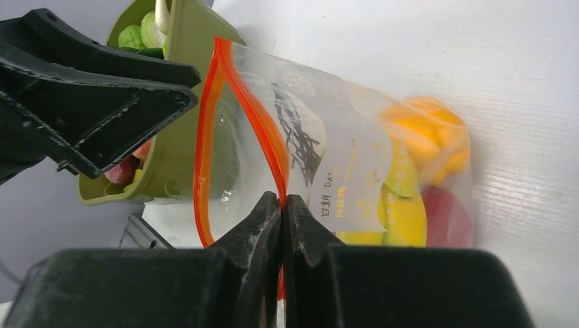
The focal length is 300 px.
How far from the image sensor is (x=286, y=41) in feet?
1.666

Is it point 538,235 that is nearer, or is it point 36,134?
point 36,134

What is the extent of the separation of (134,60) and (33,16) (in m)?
0.068

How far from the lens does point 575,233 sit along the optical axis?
0.238 meters

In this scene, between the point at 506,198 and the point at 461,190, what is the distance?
39mm

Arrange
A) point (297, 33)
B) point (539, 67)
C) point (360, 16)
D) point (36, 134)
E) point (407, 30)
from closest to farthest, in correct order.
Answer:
point (36, 134) < point (539, 67) < point (407, 30) < point (360, 16) < point (297, 33)

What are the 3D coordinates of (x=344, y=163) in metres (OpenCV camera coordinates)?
(0.036, 0.001, 0.185)

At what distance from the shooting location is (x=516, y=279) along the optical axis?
0.837ft

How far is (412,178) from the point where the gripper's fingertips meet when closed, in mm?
113

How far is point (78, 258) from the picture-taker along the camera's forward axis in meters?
0.034

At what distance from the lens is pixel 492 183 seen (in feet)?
0.919

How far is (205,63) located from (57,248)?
531mm

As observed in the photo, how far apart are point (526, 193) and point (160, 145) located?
40.8 cm

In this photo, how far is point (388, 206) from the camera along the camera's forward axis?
0.649 feet

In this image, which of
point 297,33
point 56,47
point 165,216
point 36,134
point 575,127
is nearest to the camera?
point 36,134

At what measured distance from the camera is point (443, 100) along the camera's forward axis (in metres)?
0.325

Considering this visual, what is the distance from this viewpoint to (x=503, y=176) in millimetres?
276

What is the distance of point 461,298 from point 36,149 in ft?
0.833

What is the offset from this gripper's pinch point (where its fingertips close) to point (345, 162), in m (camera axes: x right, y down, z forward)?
(0.039, -0.018, 0.036)

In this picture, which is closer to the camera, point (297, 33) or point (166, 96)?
point (166, 96)

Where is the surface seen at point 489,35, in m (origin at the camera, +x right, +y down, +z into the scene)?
(0.215, -0.135, 0.308)

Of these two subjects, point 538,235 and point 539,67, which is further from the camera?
point 539,67

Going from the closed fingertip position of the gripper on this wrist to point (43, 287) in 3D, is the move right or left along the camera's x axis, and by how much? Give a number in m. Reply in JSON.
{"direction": "left", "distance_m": 0.024}

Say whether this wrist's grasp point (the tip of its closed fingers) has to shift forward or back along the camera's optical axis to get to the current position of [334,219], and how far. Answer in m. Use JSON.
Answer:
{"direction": "forward", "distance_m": 0.023}

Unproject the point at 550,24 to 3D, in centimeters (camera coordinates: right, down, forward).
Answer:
(25.1, -13.1, 27.8)

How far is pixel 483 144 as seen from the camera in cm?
29.2
